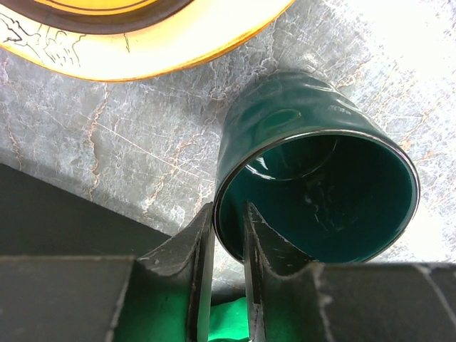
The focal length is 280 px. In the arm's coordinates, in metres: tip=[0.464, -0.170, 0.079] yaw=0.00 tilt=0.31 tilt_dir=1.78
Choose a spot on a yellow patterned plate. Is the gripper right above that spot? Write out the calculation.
Yellow patterned plate: pixel (89, 39)
Spot straight below the gripper: (229, 207)
Error right in the image ≈ -0.068 m
Error up in the image ≈ 0.079 m
Image right, in the arm's axes = (cos(yaw), sin(yaw)) = (cos(0.00), sin(0.00)) = (1.000, 0.000)
Image up, in the arm's axes = (-sin(yaw), cos(yaw)) = (0.000, 1.000)
Move = error right · image right + error up · image up = -0.068 · (1.000, 0.000) + 0.079 · (0.000, 1.000) = (-0.068, 0.079) m
New position = tip + move = (0.464, -0.170) + (-0.068, 0.079) = (0.396, -0.091) m
Distance to move = √((-0.068)² + 0.079²) = 0.104 m
Lined up (within 0.02 m)? 0.104 ≥ 0.02, so no
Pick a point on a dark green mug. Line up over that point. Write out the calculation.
Dark green mug: pixel (330, 182)
Spot straight below the gripper: (229, 207)
Error right in the image ≈ 0.063 m
Error up in the image ≈ -0.008 m, after correcting for the viewing angle (in raw pixels, the point is above the landing spot)
Image right, in the arm's axes = (cos(yaw), sin(yaw)) = (cos(0.00), sin(0.00)) = (1.000, 0.000)
Image up, in the arm's axes = (-sin(yaw), cos(yaw)) = (0.000, 1.000)
Move = error right · image right + error up · image up = 0.063 · (1.000, 0.000) + (-0.008) · (0.000, 1.000) = (0.063, -0.008) m
New position = tip + move = (0.464, -0.170) + (0.063, -0.008) = (0.527, -0.178) m
Distance to move = √(0.063² + (-0.008)²) = 0.064 m
Lined up already (within 0.02 m)? 0.064 ≥ 0.02, so no
